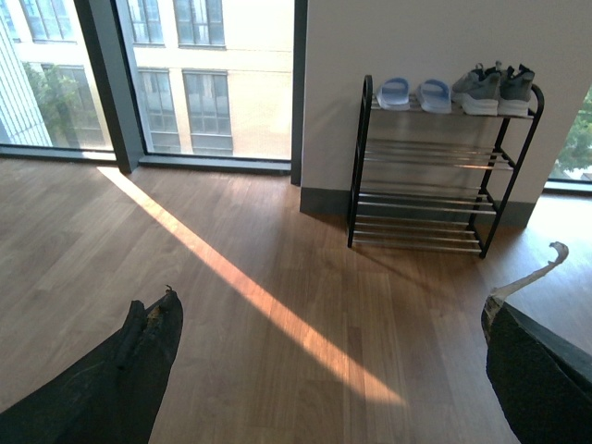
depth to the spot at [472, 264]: 1203 mm
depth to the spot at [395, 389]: 832 mm
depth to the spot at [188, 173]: 1752 mm
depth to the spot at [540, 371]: 77 mm
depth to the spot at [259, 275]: 1142 mm
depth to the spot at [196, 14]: 1557 mm
